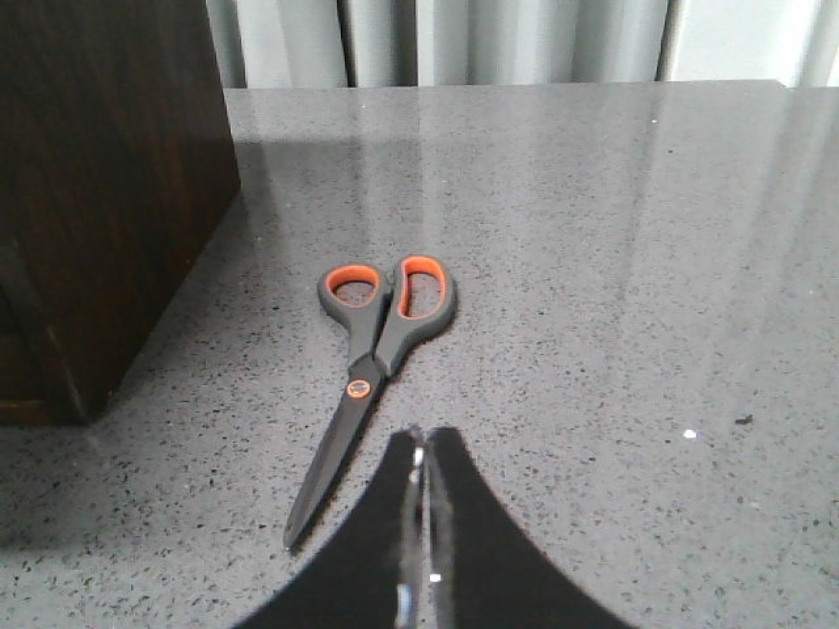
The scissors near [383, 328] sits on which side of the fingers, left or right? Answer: Easy: left.
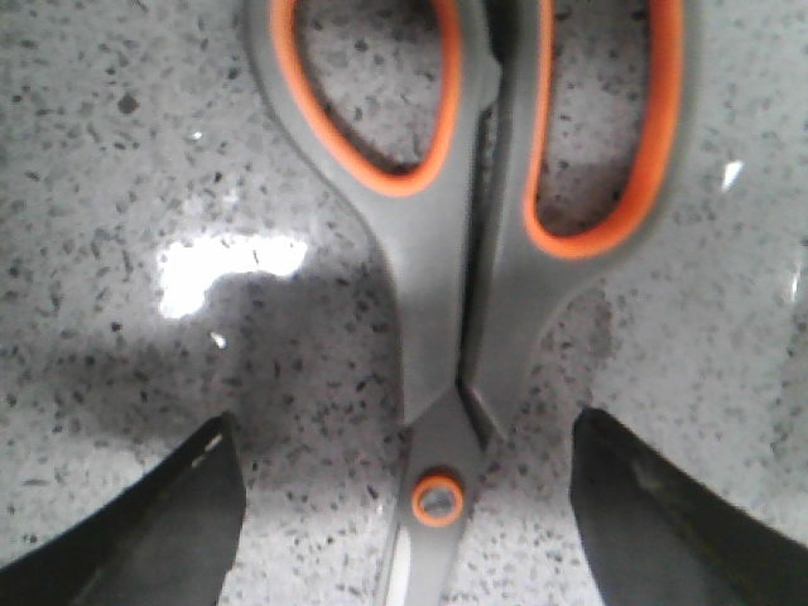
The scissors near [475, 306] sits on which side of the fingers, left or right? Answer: Easy: right.
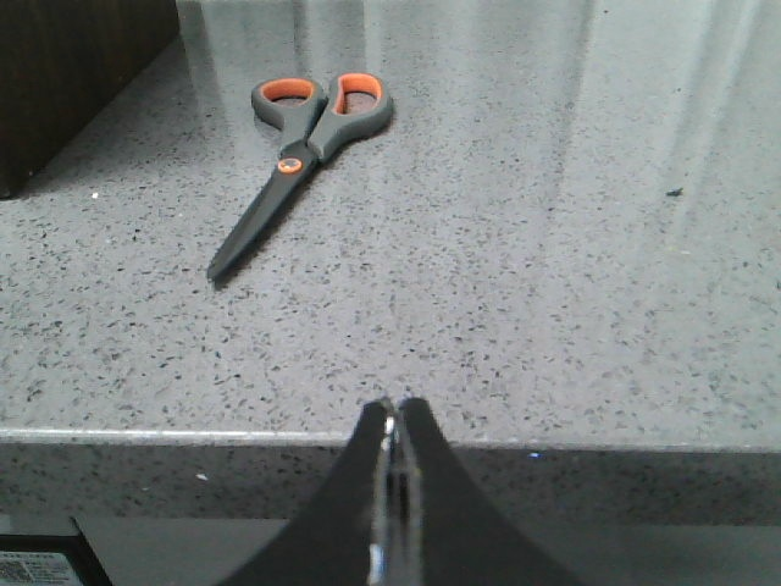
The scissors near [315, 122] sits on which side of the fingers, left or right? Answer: Easy: left.
